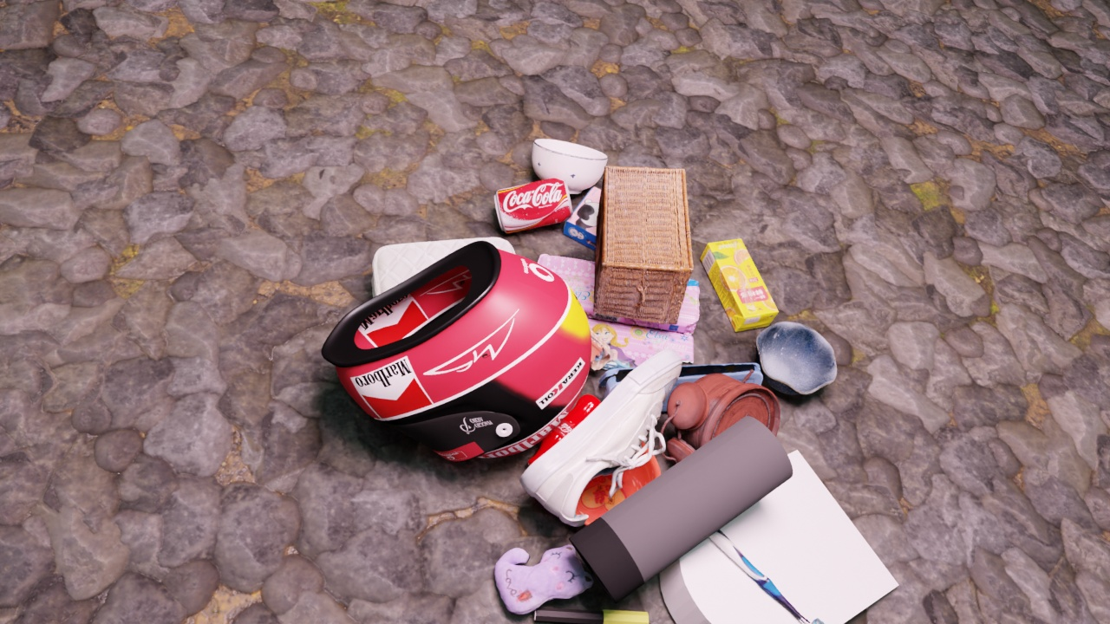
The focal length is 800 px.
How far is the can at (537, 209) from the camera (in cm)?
113.8
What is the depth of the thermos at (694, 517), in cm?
85.9
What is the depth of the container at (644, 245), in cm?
106.5
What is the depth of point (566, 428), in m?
0.953
